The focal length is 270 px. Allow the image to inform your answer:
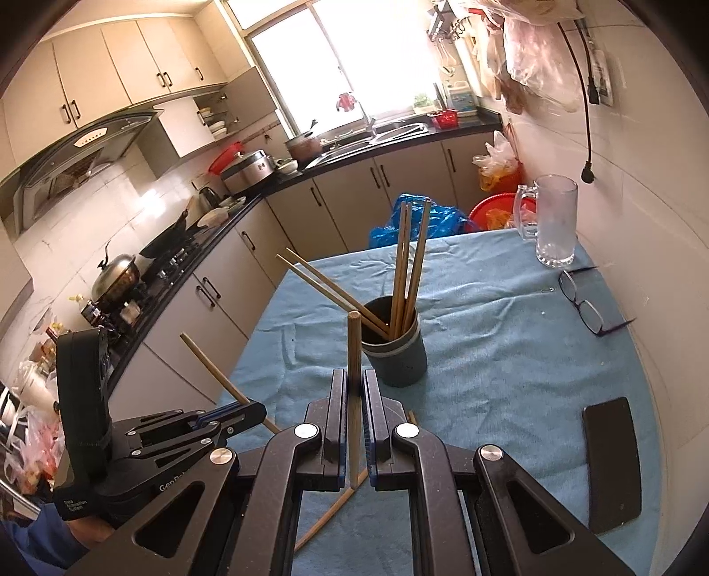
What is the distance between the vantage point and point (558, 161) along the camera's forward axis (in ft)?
1.810

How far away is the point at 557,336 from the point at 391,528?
329 millimetres

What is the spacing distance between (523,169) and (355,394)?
49.55 inches

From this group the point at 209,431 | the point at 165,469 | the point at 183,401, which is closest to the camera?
the point at 165,469

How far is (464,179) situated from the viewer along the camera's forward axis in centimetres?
122.6

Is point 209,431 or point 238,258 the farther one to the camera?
point 238,258

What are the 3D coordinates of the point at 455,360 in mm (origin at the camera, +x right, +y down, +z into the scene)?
(146, 74, 353)

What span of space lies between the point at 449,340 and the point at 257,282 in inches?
50.06

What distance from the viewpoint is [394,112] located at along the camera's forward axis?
152.1 cm

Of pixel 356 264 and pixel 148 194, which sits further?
pixel 148 194

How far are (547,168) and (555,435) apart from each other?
0.865 m

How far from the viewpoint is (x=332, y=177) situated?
138.7cm

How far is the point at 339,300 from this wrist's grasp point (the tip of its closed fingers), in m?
0.200

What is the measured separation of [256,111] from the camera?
1561 mm

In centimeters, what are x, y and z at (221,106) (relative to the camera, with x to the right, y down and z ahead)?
(-99.7, -155.5, 151.1)

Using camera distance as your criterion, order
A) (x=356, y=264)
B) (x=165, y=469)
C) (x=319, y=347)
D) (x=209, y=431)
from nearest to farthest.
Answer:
(x=165, y=469), (x=209, y=431), (x=319, y=347), (x=356, y=264)

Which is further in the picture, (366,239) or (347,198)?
(366,239)

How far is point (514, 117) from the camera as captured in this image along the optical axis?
0.755 meters

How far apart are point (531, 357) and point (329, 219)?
1.466 metres

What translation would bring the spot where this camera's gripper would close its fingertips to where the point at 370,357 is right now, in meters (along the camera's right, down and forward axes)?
(0.024, 0.026, 0.196)

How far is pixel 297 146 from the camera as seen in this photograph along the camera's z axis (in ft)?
5.155

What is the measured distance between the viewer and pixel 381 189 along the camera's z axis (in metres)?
1.384

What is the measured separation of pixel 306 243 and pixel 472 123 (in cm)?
126.7

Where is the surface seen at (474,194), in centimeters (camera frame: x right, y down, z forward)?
(67.4, -60.2, 127.0)

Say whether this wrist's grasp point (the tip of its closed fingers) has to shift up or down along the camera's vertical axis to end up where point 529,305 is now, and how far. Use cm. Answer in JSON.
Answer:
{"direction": "up", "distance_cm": 3.9}

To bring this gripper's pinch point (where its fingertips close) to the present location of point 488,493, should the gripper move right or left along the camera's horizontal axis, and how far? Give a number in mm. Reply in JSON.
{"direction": "right", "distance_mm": 33}

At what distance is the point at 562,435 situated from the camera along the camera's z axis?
214mm
